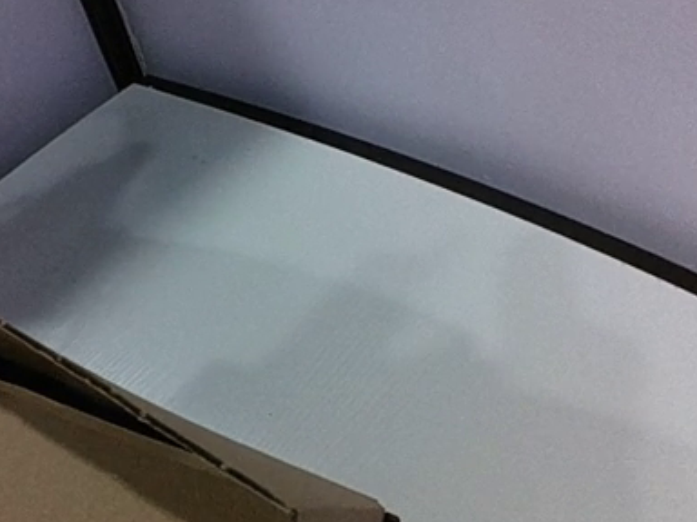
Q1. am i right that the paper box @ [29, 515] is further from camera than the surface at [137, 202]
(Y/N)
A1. N

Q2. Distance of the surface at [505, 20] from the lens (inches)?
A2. 15.3

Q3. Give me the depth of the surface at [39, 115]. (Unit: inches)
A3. 26.6

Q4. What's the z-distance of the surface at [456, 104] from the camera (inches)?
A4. 18.3

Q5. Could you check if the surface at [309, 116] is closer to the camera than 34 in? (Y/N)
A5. Y

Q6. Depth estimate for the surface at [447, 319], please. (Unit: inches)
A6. 15.5

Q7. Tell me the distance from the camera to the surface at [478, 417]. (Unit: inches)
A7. 13.5

